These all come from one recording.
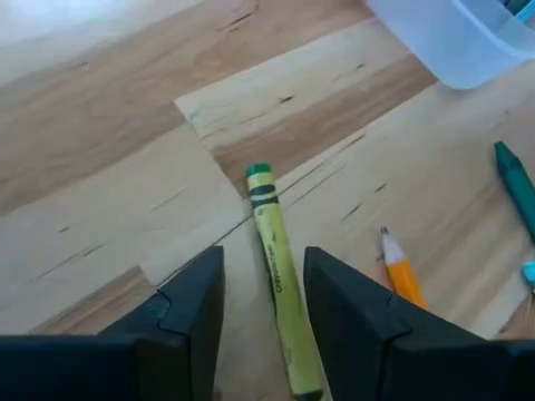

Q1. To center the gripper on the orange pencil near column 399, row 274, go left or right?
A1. Right for the orange pencil near column 399, row 274.

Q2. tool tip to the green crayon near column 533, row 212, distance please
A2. It measures 0.101m.

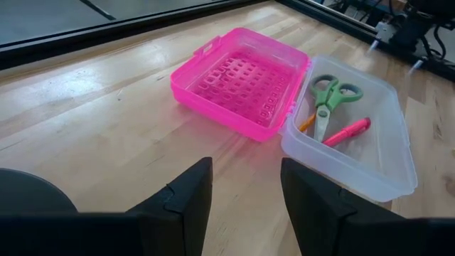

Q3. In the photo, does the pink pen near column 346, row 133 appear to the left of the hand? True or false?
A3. False.

